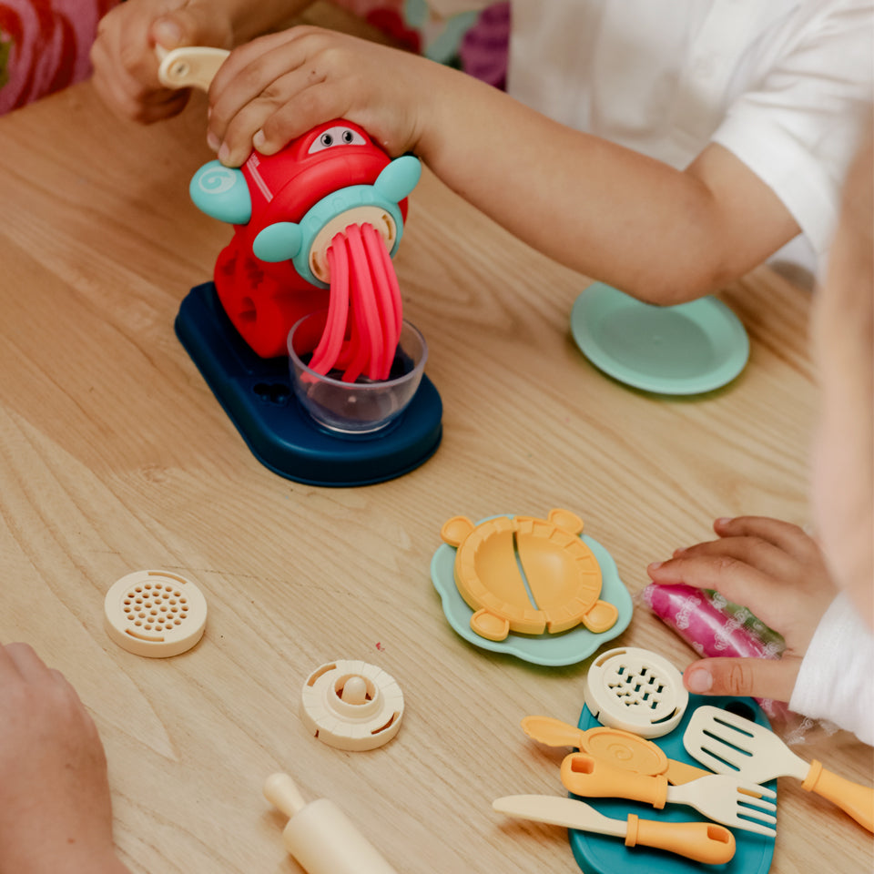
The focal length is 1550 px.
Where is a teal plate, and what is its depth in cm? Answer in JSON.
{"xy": [534, 643], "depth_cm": 76.0}
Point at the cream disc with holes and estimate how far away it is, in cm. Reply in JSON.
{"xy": [155, 614], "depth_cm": 73.4}
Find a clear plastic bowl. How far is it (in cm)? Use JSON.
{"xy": [357, 394], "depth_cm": 82.7}
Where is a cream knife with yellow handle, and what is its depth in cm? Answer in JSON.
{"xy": [630, 829], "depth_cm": 67.8}
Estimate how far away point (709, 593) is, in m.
0.784
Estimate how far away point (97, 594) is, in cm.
73.8
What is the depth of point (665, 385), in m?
0.922
